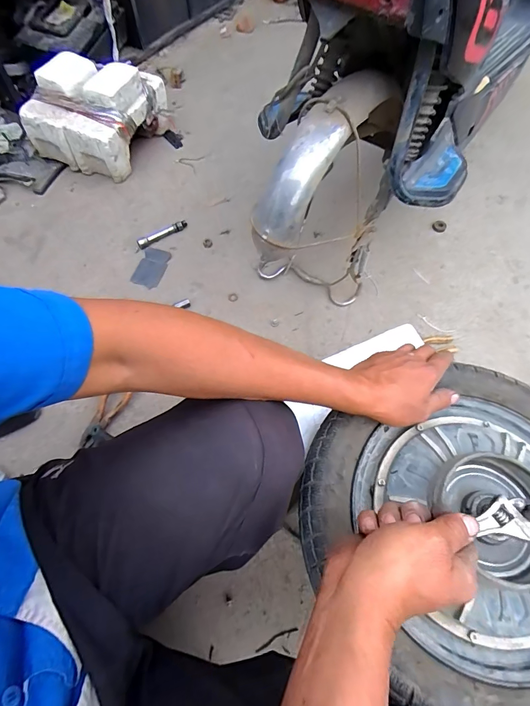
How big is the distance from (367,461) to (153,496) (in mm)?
231

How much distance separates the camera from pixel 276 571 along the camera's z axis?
0.631 m

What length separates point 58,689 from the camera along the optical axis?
0.305 metres

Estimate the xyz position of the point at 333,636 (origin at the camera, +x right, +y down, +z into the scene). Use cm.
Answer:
(4.5, 18.7, 24.0)

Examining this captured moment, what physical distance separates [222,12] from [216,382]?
2.594 m

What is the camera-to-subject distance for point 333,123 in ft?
1.790

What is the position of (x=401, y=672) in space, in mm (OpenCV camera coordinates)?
(121, 281, 321)

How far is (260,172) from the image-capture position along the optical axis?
43.11 inches

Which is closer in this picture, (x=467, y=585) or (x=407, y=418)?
(x=467, y=585)

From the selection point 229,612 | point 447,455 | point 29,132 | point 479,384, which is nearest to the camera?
point 447,455

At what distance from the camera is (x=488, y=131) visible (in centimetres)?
122.6

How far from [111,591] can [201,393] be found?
0.216 meters

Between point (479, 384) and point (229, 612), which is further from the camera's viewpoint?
point (229, 612)

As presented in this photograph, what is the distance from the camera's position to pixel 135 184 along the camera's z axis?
1.083 metres

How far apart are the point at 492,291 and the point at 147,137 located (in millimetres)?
1159

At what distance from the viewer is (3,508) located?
0.374 m

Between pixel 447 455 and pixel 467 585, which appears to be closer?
pixel 467 585

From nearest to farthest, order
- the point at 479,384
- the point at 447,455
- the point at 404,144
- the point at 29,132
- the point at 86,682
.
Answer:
the point at 86,682 < the point at 447,455 < the point at 479,384 < the point at 404,144 < the point at 29,132

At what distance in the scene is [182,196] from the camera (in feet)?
3.544

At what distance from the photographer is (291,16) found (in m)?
1.768

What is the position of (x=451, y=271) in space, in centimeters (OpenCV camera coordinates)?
(48.0, -21.1, 93.8)

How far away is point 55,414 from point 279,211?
59.0cm

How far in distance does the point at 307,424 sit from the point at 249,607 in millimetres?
365
